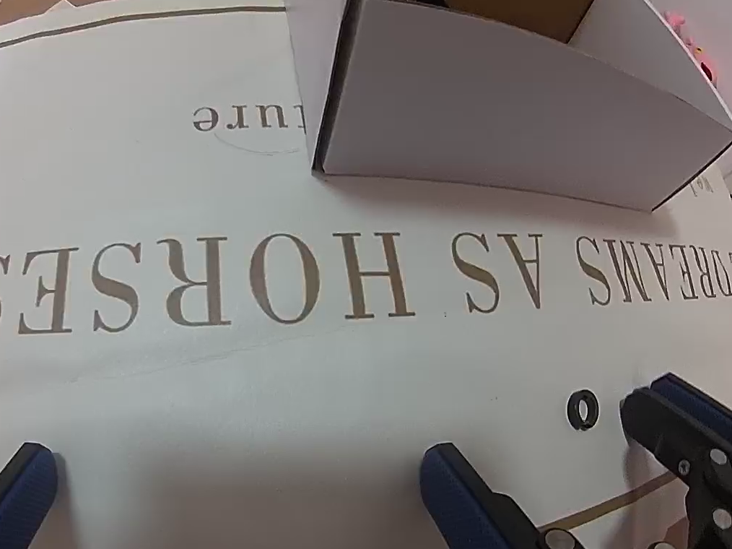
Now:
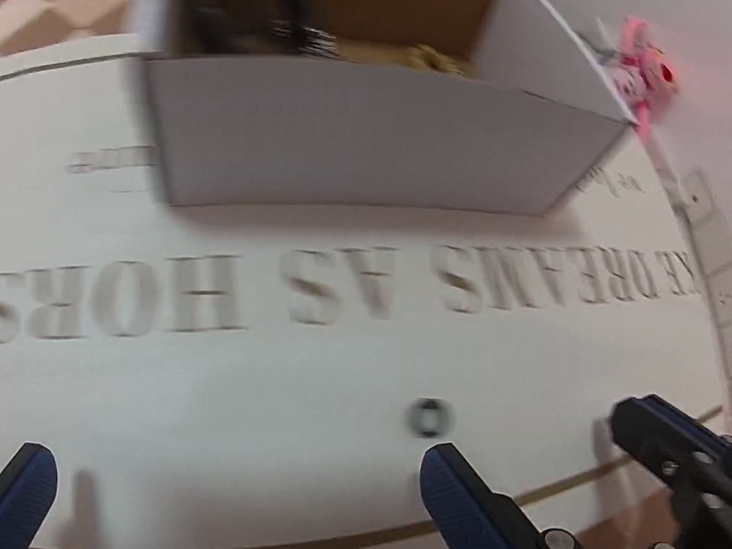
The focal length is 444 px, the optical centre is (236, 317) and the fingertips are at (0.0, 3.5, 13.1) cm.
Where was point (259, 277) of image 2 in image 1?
[421, 258]
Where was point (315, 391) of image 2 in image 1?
[485, 384]
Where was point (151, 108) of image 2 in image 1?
[339, 53]
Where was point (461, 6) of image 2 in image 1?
out of view
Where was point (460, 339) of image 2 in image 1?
[601, 330]
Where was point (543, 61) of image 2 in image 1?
[652, 58]
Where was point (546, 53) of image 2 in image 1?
[654, 51]
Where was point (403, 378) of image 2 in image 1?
[559, 370]
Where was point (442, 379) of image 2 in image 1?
[589, 371]
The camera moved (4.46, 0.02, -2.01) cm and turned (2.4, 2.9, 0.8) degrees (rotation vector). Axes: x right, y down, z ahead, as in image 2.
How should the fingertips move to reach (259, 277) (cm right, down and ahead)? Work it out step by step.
Match in image 1: (421, 258)
Lens distortion: too large to triangulate
Estimated depth ≈ 15.5 cm
Right of the camera = (x - centre x) × depth / focal length = (259 - 236) × 15.5 / 444 = 0.8 cm
Down from the camera = (y - centre y) × depth / focal length = (277 - 317) × 15.5 / 444 = -1.4 cm
Offset = (right, down, depth) - fingertips = (0.8, -1.4, 15.5) - (0.0, 3.5, 13.1) = (0.8, -4.9, 2.4) cm
Between the fingers? no
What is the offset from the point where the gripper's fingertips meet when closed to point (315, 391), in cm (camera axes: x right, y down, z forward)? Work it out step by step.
Match in image 1: (485, 384)
Lens distortion: too large to triangulate
Estimated depth ≈ 14.2 cm
Right of the camera = (x - centre x) × depth / focal length = (315 - 236) × 14.2 / 444 = 2.5 cm
Down from the camera = (y - centre y) × depth / focal length = (391 - 317) × 14.2 / 444 = 2.4 cm
Offset = (right, down, depth) - fingertips = (2.5, 2.4, 14.2) - (0.0, 3.5, 13.1) = (2.5, -1.1, 1.1) cm
Between the fingers? maybe
